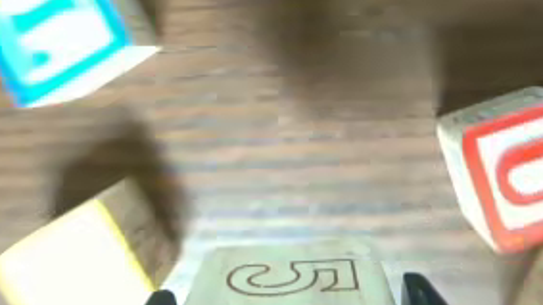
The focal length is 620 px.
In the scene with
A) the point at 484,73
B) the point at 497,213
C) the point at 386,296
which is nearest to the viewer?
the point at 386,296

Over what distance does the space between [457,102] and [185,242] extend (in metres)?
0.09

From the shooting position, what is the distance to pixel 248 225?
0.600 ft

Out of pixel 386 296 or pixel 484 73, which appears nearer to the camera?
pixel 386 296

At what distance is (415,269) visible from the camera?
18.1 cm

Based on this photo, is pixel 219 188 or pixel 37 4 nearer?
pixel 37 4

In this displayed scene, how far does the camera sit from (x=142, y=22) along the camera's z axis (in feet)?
0.56

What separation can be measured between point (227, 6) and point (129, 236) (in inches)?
2.69

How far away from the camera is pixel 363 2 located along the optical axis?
0.561ft

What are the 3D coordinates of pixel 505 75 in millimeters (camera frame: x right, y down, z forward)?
(65, -21, 171)

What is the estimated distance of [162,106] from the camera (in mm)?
180

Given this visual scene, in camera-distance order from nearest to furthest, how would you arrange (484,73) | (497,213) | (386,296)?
(386,296)
(497,213)
(484,73)

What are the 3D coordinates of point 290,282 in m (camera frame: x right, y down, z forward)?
(0.003, 0.019, 0.091)

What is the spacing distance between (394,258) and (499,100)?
5.3cm

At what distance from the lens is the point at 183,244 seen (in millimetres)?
185

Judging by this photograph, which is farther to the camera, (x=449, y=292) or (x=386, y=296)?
(x=449, y=292)

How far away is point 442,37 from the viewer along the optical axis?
6.72 inches

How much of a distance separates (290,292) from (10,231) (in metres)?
0.13

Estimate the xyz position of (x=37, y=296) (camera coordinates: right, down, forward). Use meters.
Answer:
(-0.059, 0.036, 0.159)

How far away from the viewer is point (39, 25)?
14.8 cm

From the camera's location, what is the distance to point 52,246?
156 millimetres

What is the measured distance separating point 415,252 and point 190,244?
65 millimetres

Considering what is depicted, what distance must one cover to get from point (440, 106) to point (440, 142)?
0.01 metres
